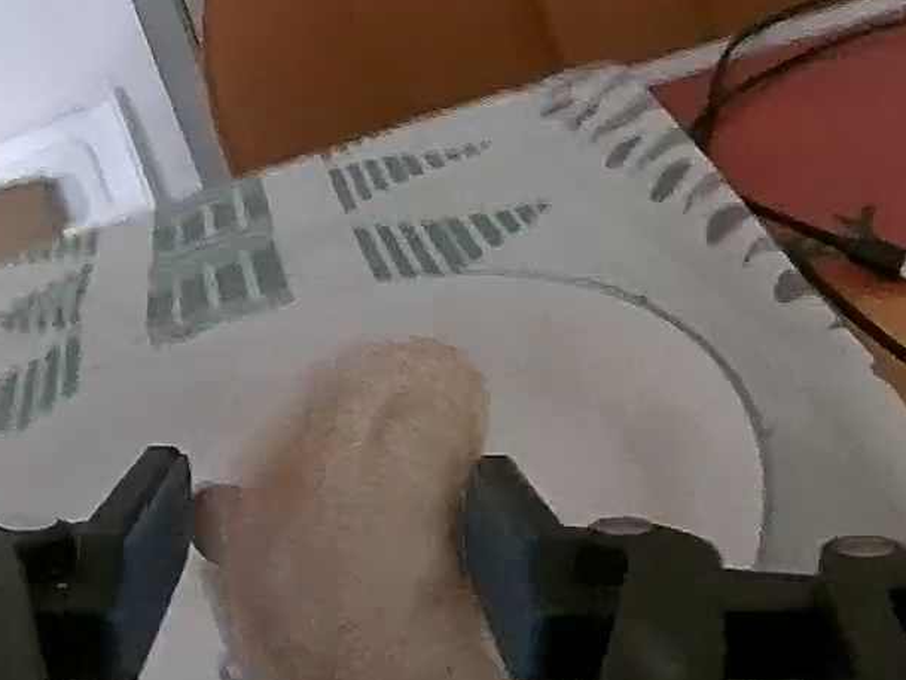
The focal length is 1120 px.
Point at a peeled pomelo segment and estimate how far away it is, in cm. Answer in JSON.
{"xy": [366, 567], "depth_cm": 11.6}
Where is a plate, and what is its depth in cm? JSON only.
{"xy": [708, 403], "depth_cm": 22.2}
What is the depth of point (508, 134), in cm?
49.9
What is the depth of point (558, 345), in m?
0.27
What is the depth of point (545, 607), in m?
0.09
